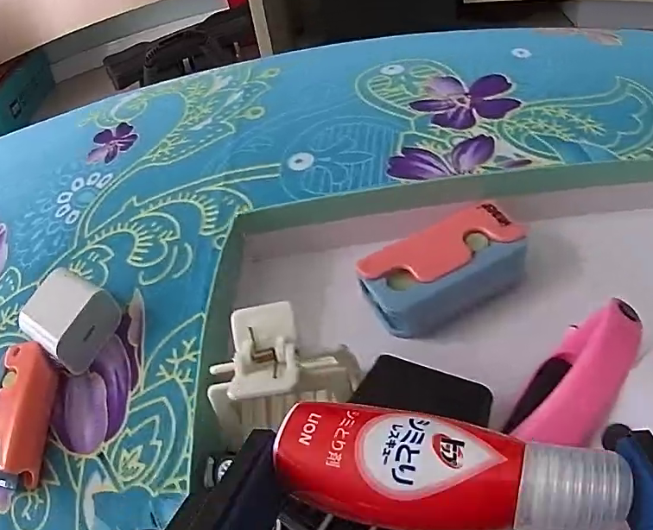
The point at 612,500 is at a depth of 8 cm.
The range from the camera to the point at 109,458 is 21 cm.
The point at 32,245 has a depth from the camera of 31 cm.
